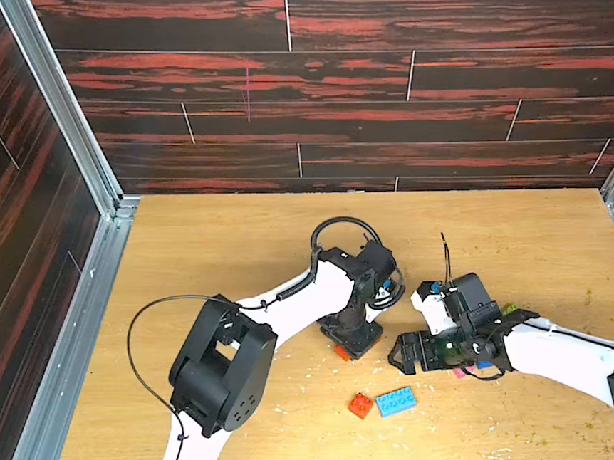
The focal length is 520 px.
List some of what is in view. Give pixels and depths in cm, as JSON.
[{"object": "small red 2x2 lego brick", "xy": [360, 404], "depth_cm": 90.1}]
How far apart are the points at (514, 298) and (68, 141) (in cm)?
97.0
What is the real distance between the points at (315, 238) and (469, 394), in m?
0.393
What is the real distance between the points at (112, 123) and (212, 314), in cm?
69.6
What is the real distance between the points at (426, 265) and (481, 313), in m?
0.364
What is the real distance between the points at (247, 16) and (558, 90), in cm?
61.0
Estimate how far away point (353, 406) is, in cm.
89.9
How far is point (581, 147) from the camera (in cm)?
114.9
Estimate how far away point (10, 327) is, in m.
0.894
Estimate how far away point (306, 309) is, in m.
0.639
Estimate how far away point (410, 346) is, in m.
0.848
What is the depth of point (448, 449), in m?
0.873
